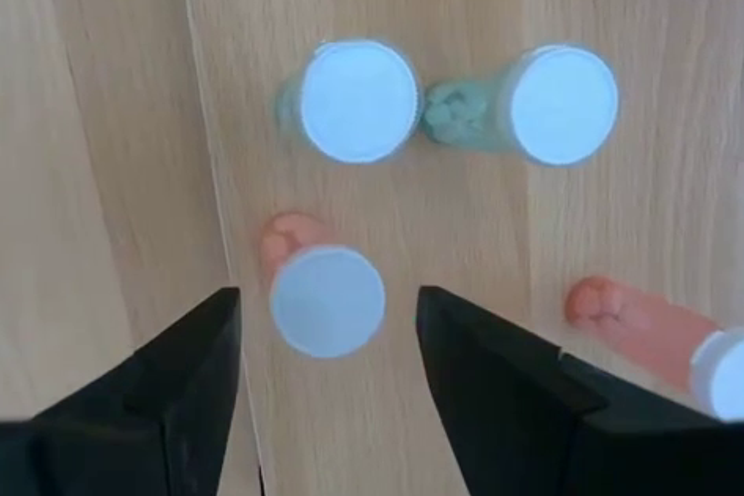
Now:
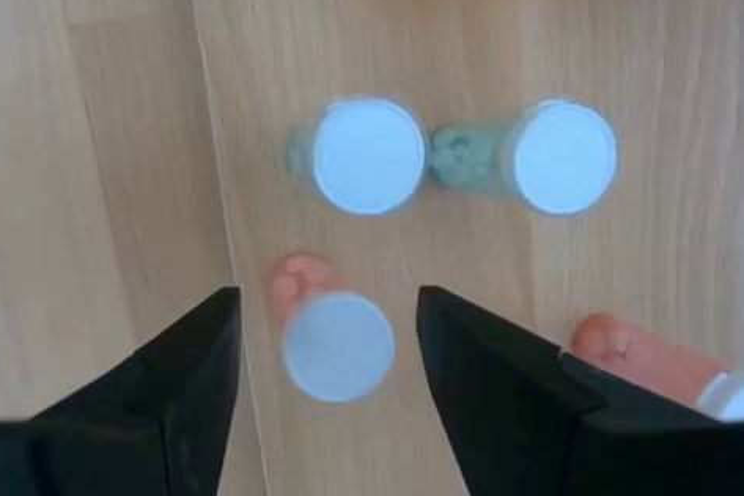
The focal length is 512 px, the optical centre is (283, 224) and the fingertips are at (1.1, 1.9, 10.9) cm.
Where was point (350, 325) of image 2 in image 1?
[341, 280]
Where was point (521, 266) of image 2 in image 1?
[517, 225]
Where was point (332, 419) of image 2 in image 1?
[323, 375]
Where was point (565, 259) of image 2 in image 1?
[562, 214]
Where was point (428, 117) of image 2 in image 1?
[422, 67]
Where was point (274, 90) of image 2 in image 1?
[263, 40]
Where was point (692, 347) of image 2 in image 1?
[687, 304]
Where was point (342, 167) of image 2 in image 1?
[332, 112]
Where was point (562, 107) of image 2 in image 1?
[562, 52]
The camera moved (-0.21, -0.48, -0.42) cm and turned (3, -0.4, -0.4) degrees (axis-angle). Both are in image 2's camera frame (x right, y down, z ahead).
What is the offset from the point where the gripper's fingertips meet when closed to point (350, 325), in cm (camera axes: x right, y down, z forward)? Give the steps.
In image 1: (341, 280)
Lens distortion: small
Without the rotation = (341, 280) rotated by (-3, 0.4, 0.4) degrees = (345, 308)
Disparity in y = 308 - 325 = -17 px
Pixels from centre = 308 - 224 = 84 px
Depth = (focal length × move down - pixels from centre × move ahead) / disparity = (512 × (-0.48) - 84 × (-0.42)) / (-17) = (-245.76 - (-35.28)) / (-17) = -210.48 / (-17) = 12.4 cm
Right of the camera = (x - centre x) × depth / focal length = (350 - 283) × 12.4 / 512 = 1.6 cm
Down from the camera = (y - centre y) × depth / focal length = (325 - 224) × 12.4 / 512 = 2.4 cm
Offset = (right, down, depth) - fingertips = (1.6, 2.4, 12.4) - (1.1, 1.9, 10.9) = (0.5, 0.5, 1.5) cm
Would closing now pinch that exact spot? maybe
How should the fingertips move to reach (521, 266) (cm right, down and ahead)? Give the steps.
In image 1: (517, 225)
Lens distortion: small
Without the rotation = (517, 225) rotated by (-3, 0.4, 0.4) degrees = (522, 254)
Disparity in y = 254 - 266 = -12 px
Pixels from centre = 254 - 224 = 30 px
Depth = (focal length × move down - pixels from centre × move ahead) / disparity = (512 × (-0.48) - 30 × (-0.42)) / (-12) = (-245.76 - (-12.6)) / (-12) = -233.16 / (-12) = 19.4 cm
Right of the camera = (x - centre x) × depth / focal length = (521 - 283) × 19.4 / 512 = 9.0 cm
Down from the camera = (y - centre y) × depth / focal length = (266 - 224) × 19.4 / 512 = 1.6 cm
Offset = (right, down, depth) - fingertips = (9.0, 1.6, 19.4) - (1.1, 1.9, 10.9) = (7.9, -0.3, 8.5) cm
Would closing now pinch that exact spot? no
